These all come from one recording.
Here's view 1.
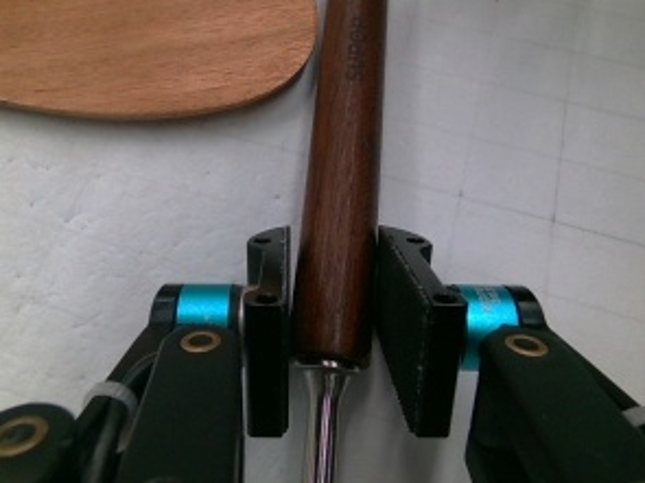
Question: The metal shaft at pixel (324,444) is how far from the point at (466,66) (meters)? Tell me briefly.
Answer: 0.114 m

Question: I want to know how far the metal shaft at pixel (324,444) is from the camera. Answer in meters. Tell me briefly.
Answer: The depth is 0.083 m.

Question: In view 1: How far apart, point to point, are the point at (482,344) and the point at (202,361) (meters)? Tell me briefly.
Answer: It comes to 0.040 m.

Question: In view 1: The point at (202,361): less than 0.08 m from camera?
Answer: Yes.

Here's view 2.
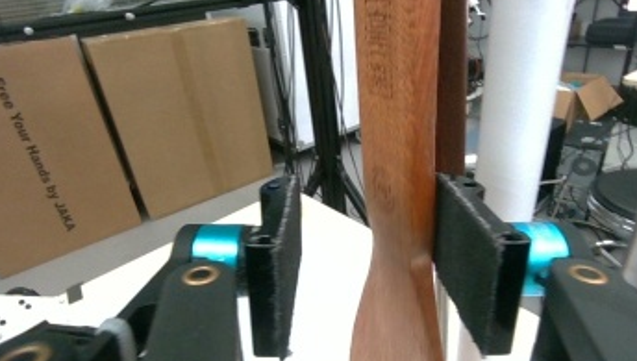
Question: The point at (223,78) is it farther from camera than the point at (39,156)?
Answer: Yes.

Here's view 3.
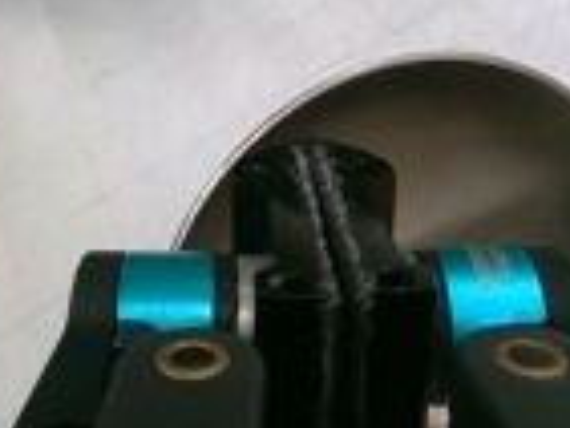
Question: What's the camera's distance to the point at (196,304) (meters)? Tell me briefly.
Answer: Its depth is about 0.075 m.

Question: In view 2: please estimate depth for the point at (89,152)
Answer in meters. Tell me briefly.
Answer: 1.874 m.

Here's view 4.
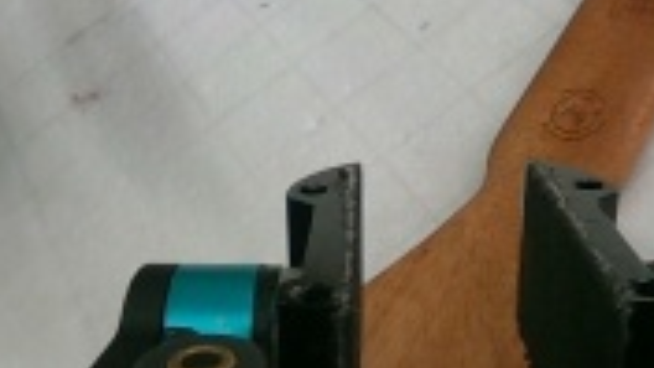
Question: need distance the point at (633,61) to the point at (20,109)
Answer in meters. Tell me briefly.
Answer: 0.162 m

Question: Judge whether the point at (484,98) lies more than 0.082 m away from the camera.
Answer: Yes.

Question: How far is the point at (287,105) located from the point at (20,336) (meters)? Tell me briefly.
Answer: Just about 0.079 m.

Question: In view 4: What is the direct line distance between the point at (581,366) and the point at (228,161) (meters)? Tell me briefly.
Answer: Close to 0.121 m.

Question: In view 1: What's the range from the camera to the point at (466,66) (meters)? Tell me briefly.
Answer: It's roughly 0.144 m from the lens.

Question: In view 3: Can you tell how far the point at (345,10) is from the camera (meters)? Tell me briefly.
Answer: It's 0.201 m away.

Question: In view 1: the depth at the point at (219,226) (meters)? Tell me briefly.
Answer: Estimated at 0.119 m.

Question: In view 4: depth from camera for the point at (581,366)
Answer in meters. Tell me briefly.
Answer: Roughly 0.078 m from the viewpoint.

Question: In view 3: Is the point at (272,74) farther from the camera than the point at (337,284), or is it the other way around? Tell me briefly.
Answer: The more distant is the point at (272,74).

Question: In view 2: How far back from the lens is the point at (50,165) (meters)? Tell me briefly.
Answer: Maybe 1.790 m.

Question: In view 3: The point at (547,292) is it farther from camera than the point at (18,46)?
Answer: No.

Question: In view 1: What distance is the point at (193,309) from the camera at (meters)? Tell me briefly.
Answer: Maybe 0.073 m.

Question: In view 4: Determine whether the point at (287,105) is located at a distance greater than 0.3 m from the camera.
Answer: No.

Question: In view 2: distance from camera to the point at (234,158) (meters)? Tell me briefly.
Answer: The depth is 2.272 m.

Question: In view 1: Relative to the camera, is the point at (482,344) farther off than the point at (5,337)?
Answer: No.

